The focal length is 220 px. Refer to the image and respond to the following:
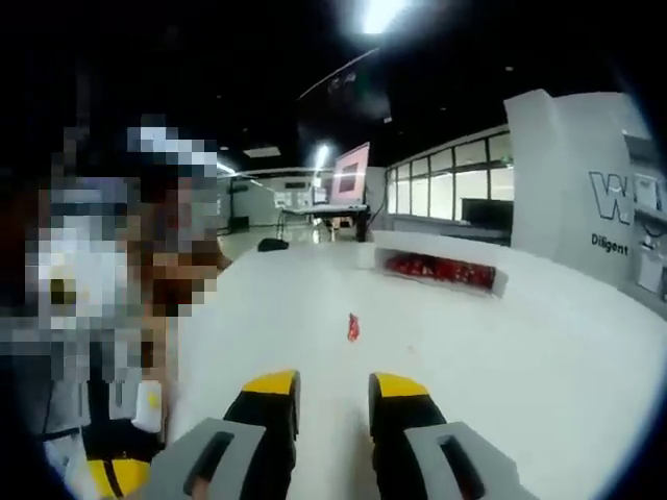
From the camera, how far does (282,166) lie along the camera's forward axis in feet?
14.895

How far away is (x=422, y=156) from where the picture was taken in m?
4.277

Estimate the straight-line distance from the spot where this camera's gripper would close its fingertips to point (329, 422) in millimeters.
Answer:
48

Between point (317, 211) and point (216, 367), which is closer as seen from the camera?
point (216, 367)

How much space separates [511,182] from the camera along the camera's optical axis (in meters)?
2.317

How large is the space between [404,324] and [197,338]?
0.237m

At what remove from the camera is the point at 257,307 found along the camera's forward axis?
282 mm

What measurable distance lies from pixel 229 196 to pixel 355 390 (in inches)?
196.82

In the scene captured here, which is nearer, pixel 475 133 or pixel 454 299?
pixel 454 299

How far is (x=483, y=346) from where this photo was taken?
18.4 cm

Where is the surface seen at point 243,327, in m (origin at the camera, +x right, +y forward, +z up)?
(-0.105, 0.230, -0.067)

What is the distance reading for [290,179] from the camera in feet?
15.325

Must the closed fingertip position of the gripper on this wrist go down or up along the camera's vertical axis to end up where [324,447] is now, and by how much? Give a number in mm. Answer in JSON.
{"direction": "down", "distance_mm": 51}

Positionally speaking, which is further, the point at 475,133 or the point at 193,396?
the point at 475,133

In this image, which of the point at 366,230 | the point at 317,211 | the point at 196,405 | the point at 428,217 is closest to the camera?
the point at 196,405

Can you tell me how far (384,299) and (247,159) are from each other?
509.8 centimetres

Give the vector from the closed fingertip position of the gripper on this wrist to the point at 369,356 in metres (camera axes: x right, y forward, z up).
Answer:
(0.019, 0.060, -0.025)

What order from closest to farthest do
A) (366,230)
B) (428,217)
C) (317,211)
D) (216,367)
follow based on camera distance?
(216,367) < (317,211) < (366,230) < (428,217)

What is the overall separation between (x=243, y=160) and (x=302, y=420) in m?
5.244

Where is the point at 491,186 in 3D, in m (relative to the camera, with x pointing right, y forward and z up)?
(2.549, 2.753, 1.345)

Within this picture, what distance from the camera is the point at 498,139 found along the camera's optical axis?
7.540ft

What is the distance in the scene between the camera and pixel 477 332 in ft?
0.688

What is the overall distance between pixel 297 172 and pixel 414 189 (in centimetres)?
279.6

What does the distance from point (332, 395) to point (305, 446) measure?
49 millimetres

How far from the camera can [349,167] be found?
834mm

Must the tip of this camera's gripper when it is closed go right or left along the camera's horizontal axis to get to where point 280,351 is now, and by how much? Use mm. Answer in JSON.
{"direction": "left", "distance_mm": 63}

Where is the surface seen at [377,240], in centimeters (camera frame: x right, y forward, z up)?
(8.4, 42.9, 5.7)
